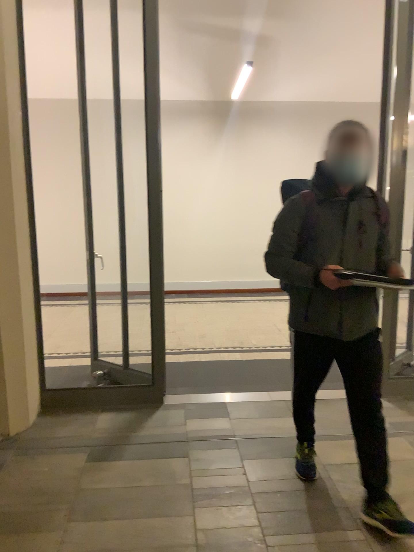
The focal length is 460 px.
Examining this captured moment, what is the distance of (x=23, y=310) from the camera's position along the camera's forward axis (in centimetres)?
301

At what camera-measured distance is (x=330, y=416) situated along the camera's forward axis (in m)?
3.13

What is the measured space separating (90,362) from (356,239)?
2332 mm

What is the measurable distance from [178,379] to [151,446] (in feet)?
3.53

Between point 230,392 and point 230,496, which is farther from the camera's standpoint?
point 230,392

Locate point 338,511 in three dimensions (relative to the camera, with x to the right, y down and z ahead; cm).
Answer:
(64, 117, 222)

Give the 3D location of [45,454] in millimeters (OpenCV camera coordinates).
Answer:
(-948, 1091, 2709)

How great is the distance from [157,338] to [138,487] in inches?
46.0

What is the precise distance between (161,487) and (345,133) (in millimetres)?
1976

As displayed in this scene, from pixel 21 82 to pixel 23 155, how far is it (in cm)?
45

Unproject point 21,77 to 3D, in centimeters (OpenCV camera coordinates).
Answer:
(-116, -121, 288)

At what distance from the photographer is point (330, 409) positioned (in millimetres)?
3223

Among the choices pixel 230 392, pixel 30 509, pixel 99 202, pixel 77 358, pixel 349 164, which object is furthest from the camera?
pixel 99 202

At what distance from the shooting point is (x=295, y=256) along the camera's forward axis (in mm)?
2223

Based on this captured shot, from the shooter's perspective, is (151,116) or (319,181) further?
(151,116)

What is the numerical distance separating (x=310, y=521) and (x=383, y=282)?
117 centimetres

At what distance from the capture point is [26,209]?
3039 mm

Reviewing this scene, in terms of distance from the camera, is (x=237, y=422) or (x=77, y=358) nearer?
(x=237, y=422)

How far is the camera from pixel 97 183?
15.3 feet

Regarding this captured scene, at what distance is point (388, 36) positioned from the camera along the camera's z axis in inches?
128

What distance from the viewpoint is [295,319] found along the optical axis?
231 cm

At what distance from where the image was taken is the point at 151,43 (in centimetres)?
311

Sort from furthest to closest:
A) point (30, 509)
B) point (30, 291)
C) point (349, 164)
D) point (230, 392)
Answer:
point (230, 392) → point (30, 291) → point (30, 509) → point (349, 164)
